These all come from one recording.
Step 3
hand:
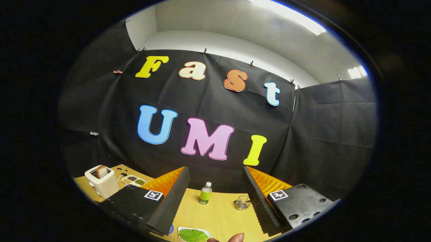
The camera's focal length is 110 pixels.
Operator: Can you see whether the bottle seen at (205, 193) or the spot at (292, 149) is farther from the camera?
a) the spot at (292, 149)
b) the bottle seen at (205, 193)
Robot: a) the spot at (292, 149)
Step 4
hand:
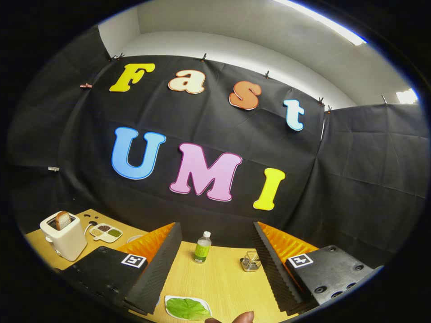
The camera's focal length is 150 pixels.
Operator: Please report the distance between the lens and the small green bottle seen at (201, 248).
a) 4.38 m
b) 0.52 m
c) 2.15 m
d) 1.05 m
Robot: b) 0.52 m
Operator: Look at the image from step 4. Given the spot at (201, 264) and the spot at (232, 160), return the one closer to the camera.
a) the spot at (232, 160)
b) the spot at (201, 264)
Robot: b) the spot at (201, 264)
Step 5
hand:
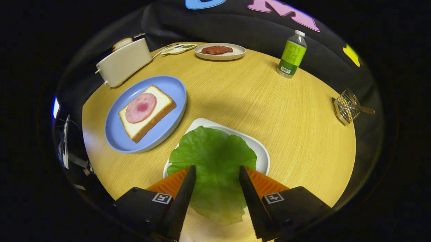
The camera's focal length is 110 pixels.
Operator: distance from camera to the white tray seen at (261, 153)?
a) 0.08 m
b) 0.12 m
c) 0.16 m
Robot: c) 0.16 m
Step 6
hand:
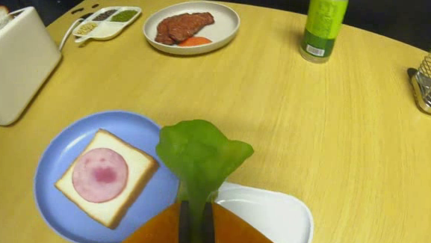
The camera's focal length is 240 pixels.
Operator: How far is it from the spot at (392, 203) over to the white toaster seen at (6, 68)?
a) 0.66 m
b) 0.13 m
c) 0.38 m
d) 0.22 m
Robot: a) 0.66 m
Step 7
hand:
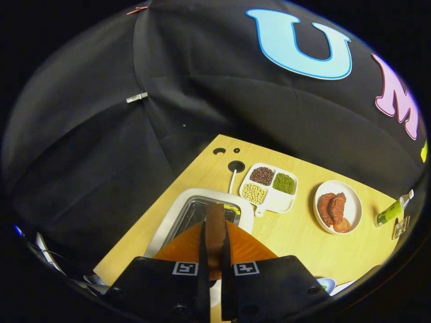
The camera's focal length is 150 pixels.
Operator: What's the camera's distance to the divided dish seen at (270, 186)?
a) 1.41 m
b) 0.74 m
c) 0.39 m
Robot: c) 0.39 m
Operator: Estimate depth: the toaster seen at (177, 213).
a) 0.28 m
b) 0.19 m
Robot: b) 0.19 m
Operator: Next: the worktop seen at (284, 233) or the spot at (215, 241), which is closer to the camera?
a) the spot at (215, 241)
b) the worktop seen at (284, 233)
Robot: a) the spot at (215, 241)
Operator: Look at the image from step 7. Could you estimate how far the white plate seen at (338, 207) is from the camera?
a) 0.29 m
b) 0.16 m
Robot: a) 0.29 m
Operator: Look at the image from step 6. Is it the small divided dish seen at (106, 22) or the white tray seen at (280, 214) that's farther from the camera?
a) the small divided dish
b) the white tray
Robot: a) the small divided dish
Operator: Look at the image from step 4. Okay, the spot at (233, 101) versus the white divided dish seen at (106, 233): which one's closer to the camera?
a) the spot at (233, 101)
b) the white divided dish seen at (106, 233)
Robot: b) the white divided dish seen at (106, 233)
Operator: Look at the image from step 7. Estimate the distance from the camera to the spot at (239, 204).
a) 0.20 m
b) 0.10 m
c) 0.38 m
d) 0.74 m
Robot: a) 0.20 m
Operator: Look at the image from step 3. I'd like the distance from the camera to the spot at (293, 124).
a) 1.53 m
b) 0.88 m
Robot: b) 0.88 m
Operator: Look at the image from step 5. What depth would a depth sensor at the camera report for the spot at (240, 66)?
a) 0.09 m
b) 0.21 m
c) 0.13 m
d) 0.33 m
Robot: d) 0.33 m
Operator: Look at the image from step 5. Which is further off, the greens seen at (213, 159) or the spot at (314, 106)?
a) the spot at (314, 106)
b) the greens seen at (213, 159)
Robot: a) the spot at (314, 106)
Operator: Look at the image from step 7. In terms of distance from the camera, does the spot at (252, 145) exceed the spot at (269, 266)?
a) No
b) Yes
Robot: b) Yes
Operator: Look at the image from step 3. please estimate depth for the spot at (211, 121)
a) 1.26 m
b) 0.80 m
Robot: b) 0.80 m
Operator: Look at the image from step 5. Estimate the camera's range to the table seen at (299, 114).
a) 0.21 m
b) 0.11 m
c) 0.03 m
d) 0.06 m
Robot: a) 0.21 m
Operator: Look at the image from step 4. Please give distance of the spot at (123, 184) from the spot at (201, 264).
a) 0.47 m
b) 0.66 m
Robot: b) 0.66 m
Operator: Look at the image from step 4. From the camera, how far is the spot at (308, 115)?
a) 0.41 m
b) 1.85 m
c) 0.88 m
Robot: c) 0.88 m
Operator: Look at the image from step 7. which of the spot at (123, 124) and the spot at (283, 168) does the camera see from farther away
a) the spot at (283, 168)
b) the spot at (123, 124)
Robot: b) the spot at (123, 124)
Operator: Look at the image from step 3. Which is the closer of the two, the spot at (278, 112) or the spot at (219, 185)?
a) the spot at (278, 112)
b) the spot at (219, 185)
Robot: b) the spot at (219, 185)
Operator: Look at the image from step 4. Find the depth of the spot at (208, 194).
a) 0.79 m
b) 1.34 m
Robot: a) 0.79 m
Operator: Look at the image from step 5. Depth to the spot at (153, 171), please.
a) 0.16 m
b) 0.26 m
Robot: a) 0.16 m
